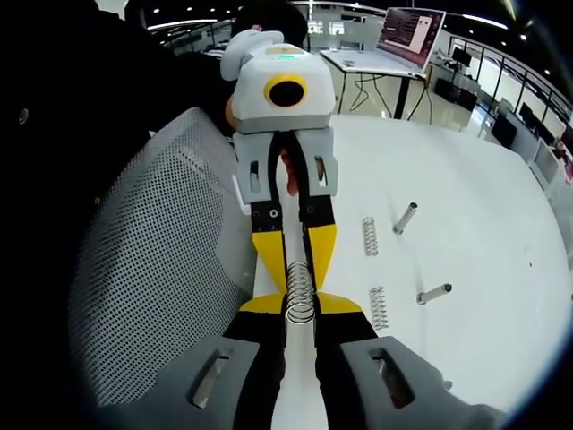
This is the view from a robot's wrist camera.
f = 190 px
The distance from the camera to the spot at pixel (233, 104) is 114 mm.
Between the spot at pixel (234, 113) and the spot at pixel (423, 294), the nearer to the camera turns out to be the spot at pixel (234, 113).
Seen from the camera, the spot at pixel (293, 237) lies at a depth of 254 mm.
When the spot at pixel (224, 272) and the spot at pixel (131, 187) are compared by distance to the camera, the closer is the spot at pixel (131, 187).
The estimated depth of the spot at pixel (325, 312) from the camera is 85 mm.
